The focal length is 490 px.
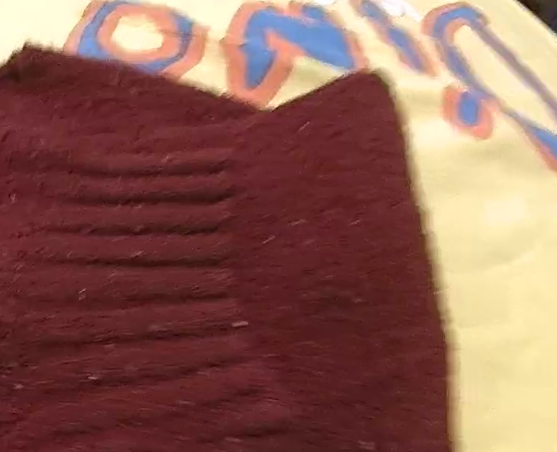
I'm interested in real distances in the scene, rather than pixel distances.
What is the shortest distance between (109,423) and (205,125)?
0.119m

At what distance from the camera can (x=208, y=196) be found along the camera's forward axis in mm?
161

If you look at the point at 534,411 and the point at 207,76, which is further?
the point at 207,76

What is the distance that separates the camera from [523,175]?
0.793 ft

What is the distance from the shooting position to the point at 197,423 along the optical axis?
0.379 ft

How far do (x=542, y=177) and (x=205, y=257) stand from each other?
0.206 metres

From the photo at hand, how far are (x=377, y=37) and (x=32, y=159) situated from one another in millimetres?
242

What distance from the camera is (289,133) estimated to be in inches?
7.11

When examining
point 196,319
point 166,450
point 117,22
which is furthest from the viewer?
point 117,22

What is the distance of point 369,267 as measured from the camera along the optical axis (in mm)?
150

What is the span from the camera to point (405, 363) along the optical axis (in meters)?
0.137

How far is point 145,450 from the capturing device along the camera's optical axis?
0.352 feet

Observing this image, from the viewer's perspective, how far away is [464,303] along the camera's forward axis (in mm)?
179

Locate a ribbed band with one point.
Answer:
(155, 239)

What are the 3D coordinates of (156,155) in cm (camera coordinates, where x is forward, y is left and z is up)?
(17.4, 4.3, 2.7)

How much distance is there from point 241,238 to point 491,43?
35.2 centimetres

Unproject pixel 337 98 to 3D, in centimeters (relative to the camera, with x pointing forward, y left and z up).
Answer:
(18.6, -2.5, 5.0)

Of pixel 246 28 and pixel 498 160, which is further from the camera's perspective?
pixel 246 28
